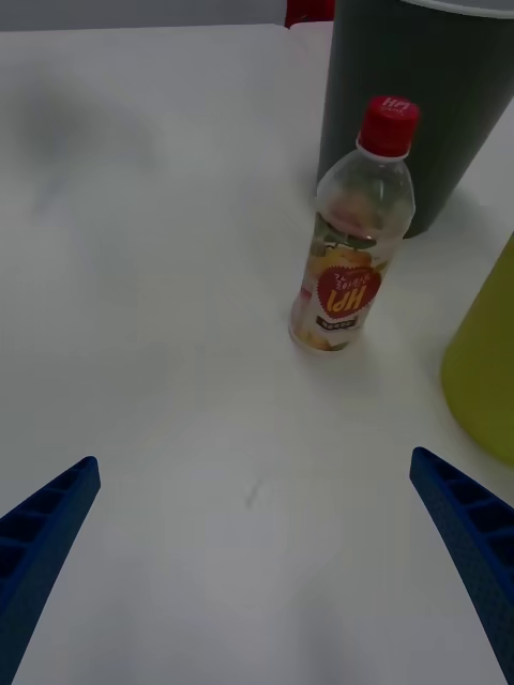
When you look at this photo, can you tell me which of the two, the point at (92,167) or the point at (138,452), is positioned farther away from the camera that took it?
point at (92,167)

Guess how far the point at (307,456) is from the lens. Give it in centimeters. Just the number.
33.0

Give me the depth of the point at (404,61). Give it in centimeters. Just the number.
33.8

How far apart are the point at (449,306) and the point at (383,546) in real space, point to point in centimeters? Just the number.
25.9

Which is closer to where the photo was taken from, the point at (449,306) or the point at (353,463)?
point at (353,463)

How far is the point at (404,61) located from the point at (92,167) in centimeters? Just the number.
36.9

Using depth, how far is the point at (353,463) from the point at (138,452) in centimeters? Just the number.
16.6

The point at (383,546) — depth in centimeters? Just the number.
29.7

